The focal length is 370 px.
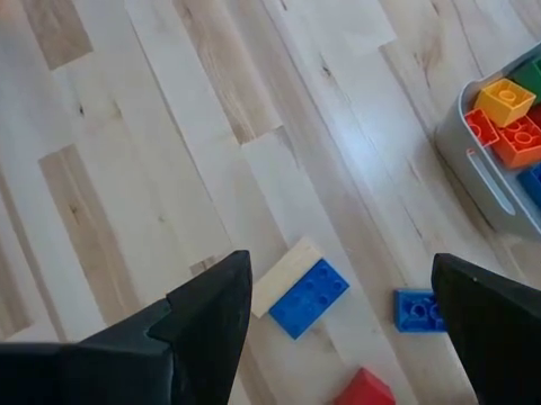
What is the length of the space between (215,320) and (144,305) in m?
0.286

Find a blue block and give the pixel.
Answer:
[418,309]

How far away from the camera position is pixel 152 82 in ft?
1.172

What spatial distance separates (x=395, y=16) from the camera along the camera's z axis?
331 mm

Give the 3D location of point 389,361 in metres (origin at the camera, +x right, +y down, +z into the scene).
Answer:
(0.102, 0.137, 0.303)

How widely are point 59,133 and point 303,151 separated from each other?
0.231 meters

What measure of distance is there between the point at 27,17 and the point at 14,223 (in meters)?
0.200

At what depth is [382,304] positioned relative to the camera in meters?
0.308

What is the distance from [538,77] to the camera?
27.8 centimetres

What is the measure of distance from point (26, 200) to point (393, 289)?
345 millimetres

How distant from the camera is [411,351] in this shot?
30.1 cm

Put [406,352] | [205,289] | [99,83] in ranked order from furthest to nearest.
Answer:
[99,83], [406,352], [205,289]

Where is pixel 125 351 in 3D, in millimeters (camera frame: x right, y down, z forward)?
(-19, 19, 49)

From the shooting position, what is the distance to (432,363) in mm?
297

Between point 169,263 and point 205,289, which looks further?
point 169,263

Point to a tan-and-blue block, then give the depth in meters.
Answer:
[300, 295], 0.301 meters

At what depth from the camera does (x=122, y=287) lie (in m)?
0.342

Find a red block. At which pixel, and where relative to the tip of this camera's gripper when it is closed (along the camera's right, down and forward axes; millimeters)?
(364, 387), offset (52, 127, 172)

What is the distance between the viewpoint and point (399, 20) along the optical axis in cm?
33.0

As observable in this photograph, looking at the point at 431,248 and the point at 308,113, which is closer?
the point at 431,248
